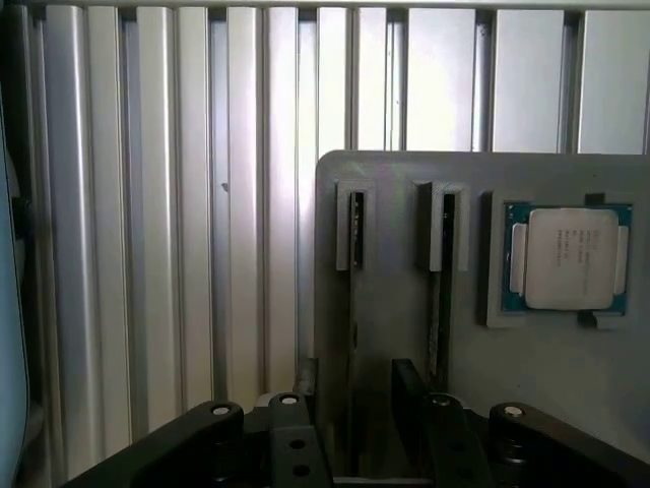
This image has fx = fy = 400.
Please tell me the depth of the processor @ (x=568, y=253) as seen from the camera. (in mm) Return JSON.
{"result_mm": 164}
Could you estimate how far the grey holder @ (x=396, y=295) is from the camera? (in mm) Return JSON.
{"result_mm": 179}
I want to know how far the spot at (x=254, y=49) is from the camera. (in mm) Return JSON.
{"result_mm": 181}
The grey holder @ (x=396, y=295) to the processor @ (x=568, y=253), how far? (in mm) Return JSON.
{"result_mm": 73}
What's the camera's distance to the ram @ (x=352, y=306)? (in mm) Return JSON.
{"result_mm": 171}
